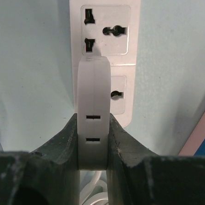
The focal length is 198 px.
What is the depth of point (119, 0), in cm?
12.5
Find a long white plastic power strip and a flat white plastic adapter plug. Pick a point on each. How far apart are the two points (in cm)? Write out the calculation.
Long white plastic power strip: at (104, 25), depth ≈ 13.1 cm
Flat white plastic adapter plug: at (94, 90), depth ≈ 9.9 cm
Difference in the image plane ≈ 4.4 cm
Depth difference = 13.1 - 9.9 = 3.2 cm
Total distance = sqrt(difference in the image plane^2 + depth difference^2) = sqrt(4.4^2 + 3.2^2) = 5.4 cm
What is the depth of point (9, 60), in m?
0.16
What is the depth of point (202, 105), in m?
0.21
